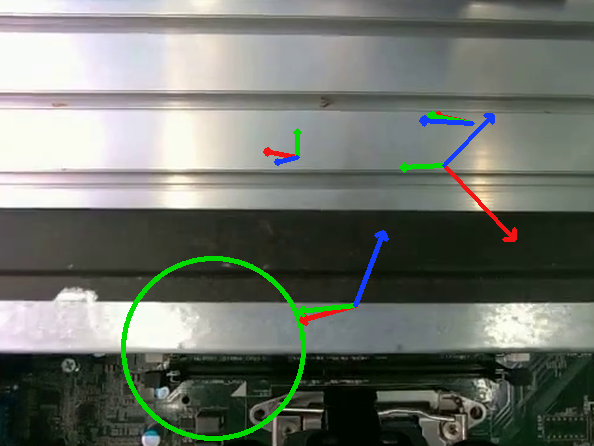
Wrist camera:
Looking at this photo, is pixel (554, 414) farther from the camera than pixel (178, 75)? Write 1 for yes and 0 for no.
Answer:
0
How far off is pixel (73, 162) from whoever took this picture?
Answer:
24.4 centimetres.
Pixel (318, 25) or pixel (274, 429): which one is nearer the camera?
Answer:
Pixel (274, 429).
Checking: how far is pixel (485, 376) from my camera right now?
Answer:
19.9 centimetres.
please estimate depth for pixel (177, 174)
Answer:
24.4 centimetres.
